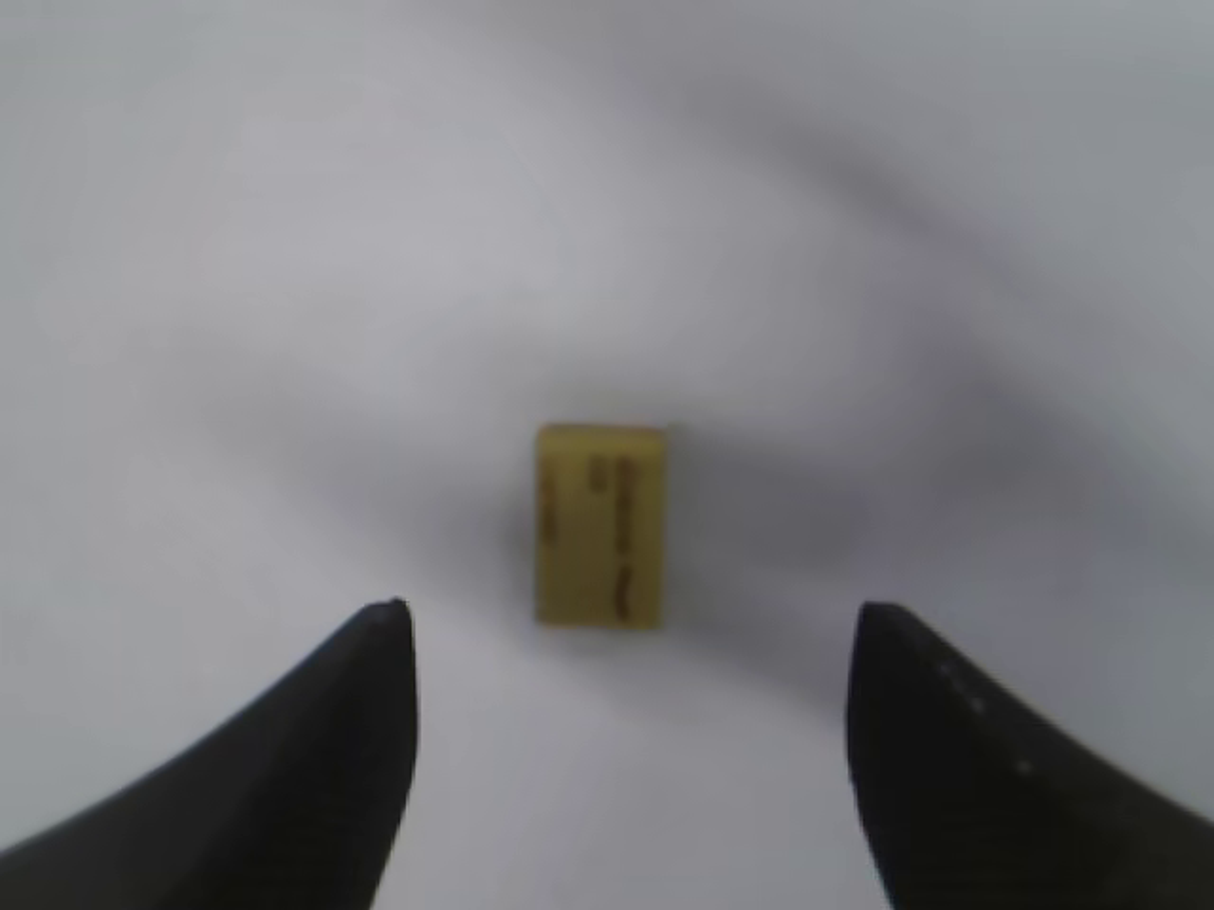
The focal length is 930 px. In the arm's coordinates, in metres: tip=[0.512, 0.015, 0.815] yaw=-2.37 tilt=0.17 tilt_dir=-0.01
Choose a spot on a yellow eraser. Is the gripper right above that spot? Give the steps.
Yellow eraser: at (602, 522)
Spot straight below the gripper: (646, 573)
Error right in the image ≈ -0.008 m
Error up in the image ≈ 0.008 m
Image right, in the arm's axes = (cos(yaw), sin(yaw)) = (cos(-2.37), sin(-2.37)) = (-0.717, -0.697)
Image up, in the arm's axes = (-sin(yaw), cos(yaw)) = (0.697, -0.717)
Move = error right × image right + error up × image up = -0.008 × (-0.717, -0.697) + 0.008 × (0.697, -0.717) = (0.011, 0.000) m
Target = tip + move = (0.512, 0.015) + (0.011, 0.000) = (0.523, 0.015) m
Length of the move = √(0.011² + 0.000²) = 0.011 m
Lined up (within 0.02 m)? 0.011 < 0.02, so yes
